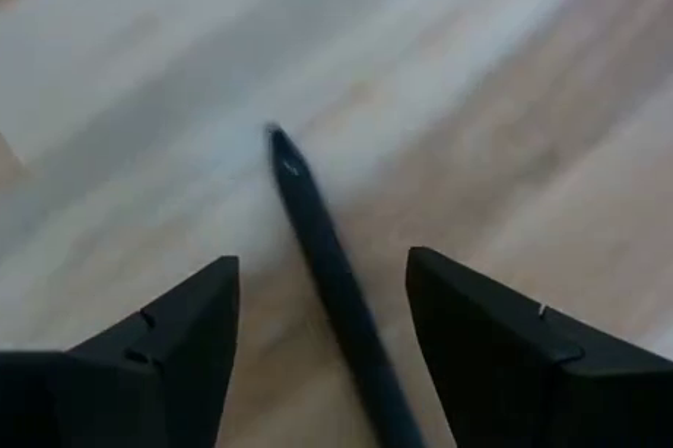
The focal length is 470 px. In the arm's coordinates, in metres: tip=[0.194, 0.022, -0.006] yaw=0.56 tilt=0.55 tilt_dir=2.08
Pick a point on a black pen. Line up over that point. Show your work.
Black pen: at (335, 286)
Where the gripper would land: (323, 272)
Error right in the image: about 0.003 m
Error up in the image: about -0.004 m
Image right, in the arm's axes = (cos(yaw), sin(yaw)) = (cos(0.56), sin(0.56)) = (0.847, 0.531)
Image up, in the arm's axes = (-sin(yaw), cos(yaw)) = (-0.531, 0.847)
Move = error right * image right + error up * image up = 0.003 * (0.847, 0.531) + (-0.004) * (-0.531, 0.847) = (0.005, -0.002) m
Target = tip + move = (0.194, 0.022) + (0.005, -0.002) = (0.199, 0.020) m
Distance to move = sqrt(0.005^2 + (-0.002)^2) = 0.005 m
Already lined up (within 0.02 m)? 0.005 < 0.02, so yes
